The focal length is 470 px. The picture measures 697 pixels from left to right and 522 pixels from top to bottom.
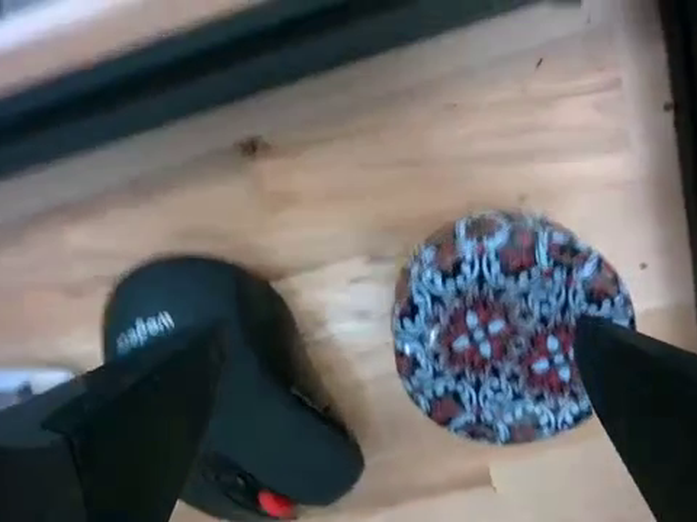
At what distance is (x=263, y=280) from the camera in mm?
159

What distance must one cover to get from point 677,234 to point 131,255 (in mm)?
179

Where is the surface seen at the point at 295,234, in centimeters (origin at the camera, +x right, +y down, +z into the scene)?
(-1.7, -0.9, 15.5)

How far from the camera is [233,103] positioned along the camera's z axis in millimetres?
145

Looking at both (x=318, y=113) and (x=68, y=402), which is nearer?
(x=68, y=402)

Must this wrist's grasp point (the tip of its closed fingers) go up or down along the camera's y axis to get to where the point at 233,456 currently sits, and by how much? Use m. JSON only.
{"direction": "down", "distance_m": 0.041}

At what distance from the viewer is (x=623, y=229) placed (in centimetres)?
14.6

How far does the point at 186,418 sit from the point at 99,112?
89mm

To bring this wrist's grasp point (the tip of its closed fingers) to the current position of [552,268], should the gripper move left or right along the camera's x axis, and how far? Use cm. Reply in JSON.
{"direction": "right", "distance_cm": 3.3}

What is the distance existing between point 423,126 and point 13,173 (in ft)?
0.398

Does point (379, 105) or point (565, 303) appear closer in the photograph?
point (565, 303)

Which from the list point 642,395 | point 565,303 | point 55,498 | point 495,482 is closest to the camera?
point 55,498

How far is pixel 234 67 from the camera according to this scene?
12.4 centimetres

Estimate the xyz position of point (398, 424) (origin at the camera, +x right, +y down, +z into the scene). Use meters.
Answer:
(0.019, 0.061, 0.174)

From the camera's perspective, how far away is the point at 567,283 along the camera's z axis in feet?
0.367

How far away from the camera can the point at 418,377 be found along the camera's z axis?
0.404 feet

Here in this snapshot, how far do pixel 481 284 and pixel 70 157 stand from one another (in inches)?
5.22

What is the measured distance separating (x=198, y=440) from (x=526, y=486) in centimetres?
14.0

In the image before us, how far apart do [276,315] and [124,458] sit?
0.082 meters

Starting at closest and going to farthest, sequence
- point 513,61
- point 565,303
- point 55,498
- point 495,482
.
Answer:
point 55,498
point 565,303
point 513,61
point 495,482

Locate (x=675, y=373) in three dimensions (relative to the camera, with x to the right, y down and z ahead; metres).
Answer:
(0.054, 0.019, 0.075)

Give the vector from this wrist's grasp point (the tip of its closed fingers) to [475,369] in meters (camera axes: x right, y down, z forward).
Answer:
(0.017, 0.009, 0.012)

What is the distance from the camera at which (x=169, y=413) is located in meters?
0.083

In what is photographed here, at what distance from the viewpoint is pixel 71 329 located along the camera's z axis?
172 millimetres

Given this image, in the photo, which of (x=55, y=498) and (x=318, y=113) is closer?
(x=55, y=498)

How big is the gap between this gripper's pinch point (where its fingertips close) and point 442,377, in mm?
20

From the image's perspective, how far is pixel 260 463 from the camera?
0.478 ft
